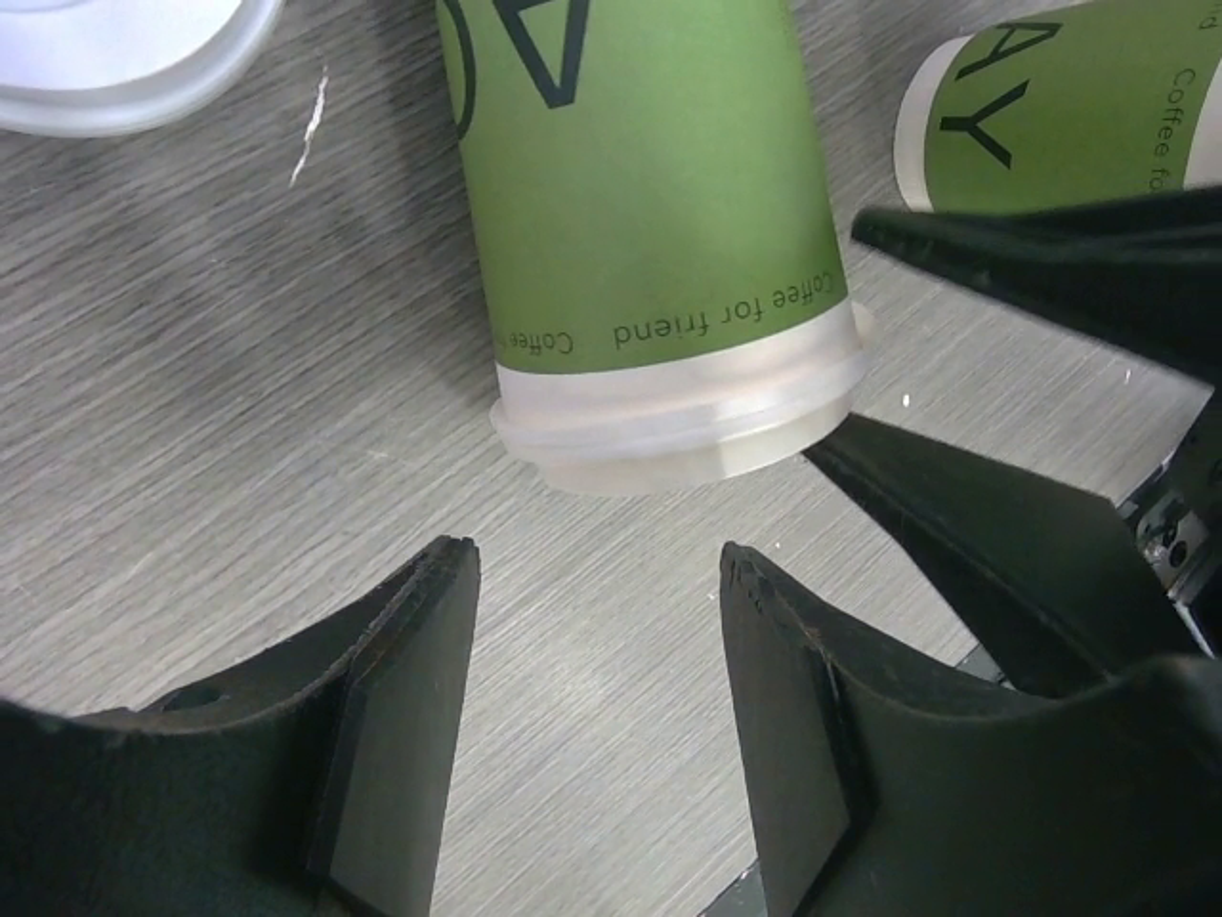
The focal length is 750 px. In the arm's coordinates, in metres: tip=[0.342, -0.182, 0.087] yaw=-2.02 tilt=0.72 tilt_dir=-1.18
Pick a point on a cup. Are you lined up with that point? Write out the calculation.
Cup: pixel (669, 295)
Where the gripper would land, going straight down: (463, 445)
Error right in the picture ≈ 0.012 m
Error up in the picture ≈ 0.050 m
Picture right, in the arm's axes = (cos(yaw), sin(yaw)) = (cos(-2.02), sin(-2.02)) = (-0.434, -0.901)
Picture up, in the arm's axes = (-sin(yaw), cos(yaw)) = (0.901, -0.434)
Move = error right * picture right + error up * picture up = 0.012 * (-0.434, -0.901) + 0.050 * (0.901, -0.434) = (0.040, -0.033) m
Goal = tip + move = (0.342, -0.182) + (0.040, -0.033) = (0.382, -0.215) m
Distance to move = sqrt(0.040^2 + (-0.033)^2) = 0.052 m
Lined up (within 0.02 m)? 0.052 >= 0.02, so no
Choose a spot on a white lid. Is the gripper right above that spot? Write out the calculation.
White lid: pixel (90, 67)
Where the gripper would land, going straight down: (463, 445)
Error right in the picture ≈ -0.069 m
Error up in the picture ≈ 0.088 m
Picture right, in the arm's axes = (cos(yaw), sin(yaw)) = (cos(-2.02), sin(-2.02)) = (-0.434, -0.901)
Picture up, in the arm's axes = (-sin(yaw), cos(yaw)) = (0.901, -0.434)
Move = error right * picture right + error up * picture up = -0.069 * (-0.434, -0.901) + 0.088 * (0.901, -0.434) = (0.109, 0.024) m
Goal = tip + move = (0.342, -0.182) + (0.109, 0.024) = (0.451, -0.158) m
Distance to move = sqrt(0.109^2 + 0.024^2) = 0.112 m
Lined up (within 0.02 m)? 0.112 >= 0.02, so no
